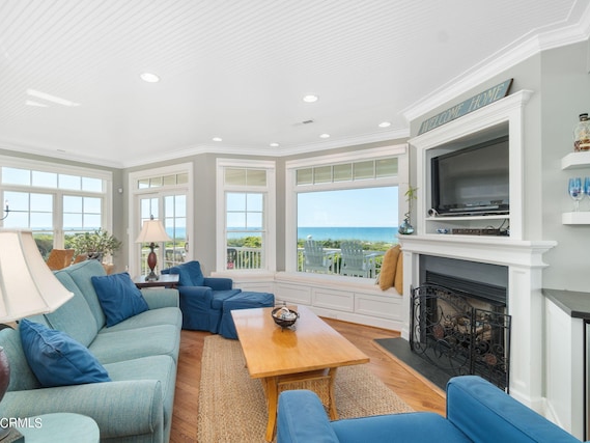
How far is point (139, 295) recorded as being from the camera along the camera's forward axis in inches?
118

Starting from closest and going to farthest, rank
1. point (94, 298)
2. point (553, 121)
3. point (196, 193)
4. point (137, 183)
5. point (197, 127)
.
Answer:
point (553, 121)
point (94, 298)
point (197, 127)
point (196, 193)
point (137, 183)

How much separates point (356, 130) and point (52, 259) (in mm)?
4860

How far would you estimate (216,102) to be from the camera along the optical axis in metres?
3.01

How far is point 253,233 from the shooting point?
497 centimetres

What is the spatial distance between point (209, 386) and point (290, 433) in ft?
5.59

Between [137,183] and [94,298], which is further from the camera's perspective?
[137,183]

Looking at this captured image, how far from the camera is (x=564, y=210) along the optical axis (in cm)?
208

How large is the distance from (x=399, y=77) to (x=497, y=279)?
6.24 ft

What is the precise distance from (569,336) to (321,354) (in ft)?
4.73

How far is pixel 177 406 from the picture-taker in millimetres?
2156

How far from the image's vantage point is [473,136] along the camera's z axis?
9.14 feet

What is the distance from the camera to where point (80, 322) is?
6.80 feet

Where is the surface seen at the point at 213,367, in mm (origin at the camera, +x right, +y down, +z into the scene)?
(-784, 1388, 2741)

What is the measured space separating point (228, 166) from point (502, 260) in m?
3.85

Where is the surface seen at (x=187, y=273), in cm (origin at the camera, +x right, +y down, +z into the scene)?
(-148, 71, 392)

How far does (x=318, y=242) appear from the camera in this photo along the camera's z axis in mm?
4834

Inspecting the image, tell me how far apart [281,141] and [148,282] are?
272 cm

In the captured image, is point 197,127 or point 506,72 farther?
point 197,127

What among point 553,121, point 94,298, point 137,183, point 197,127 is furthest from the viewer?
point 137,183

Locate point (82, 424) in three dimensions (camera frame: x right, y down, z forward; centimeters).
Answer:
(-78, 75, 104)

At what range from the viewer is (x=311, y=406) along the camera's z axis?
1.18 metres
